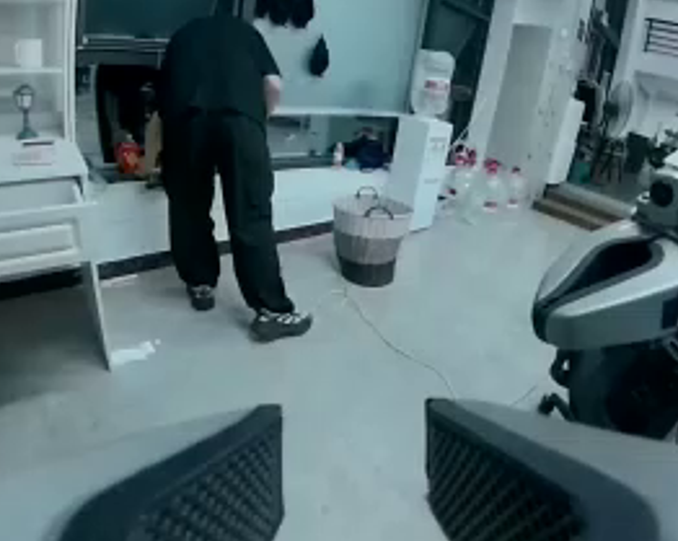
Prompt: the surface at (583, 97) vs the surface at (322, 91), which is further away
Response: the surface at (583, 97)

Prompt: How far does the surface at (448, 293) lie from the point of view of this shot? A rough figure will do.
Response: 7 ft

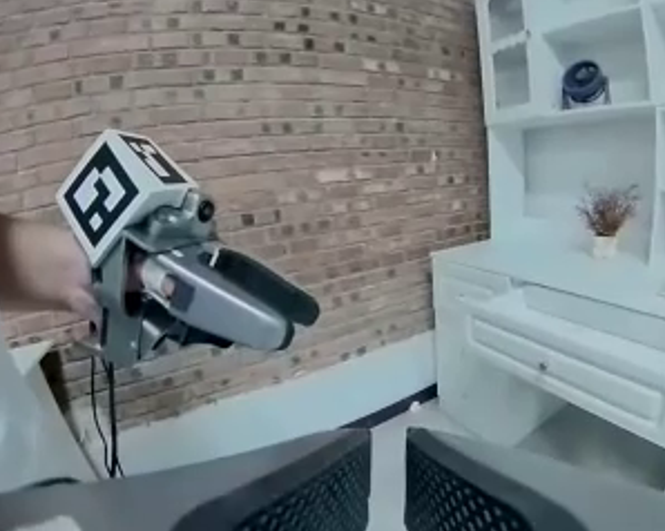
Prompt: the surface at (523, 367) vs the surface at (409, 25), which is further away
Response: the surface at (409, 25)

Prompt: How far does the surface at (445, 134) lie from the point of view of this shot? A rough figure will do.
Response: 4 ft

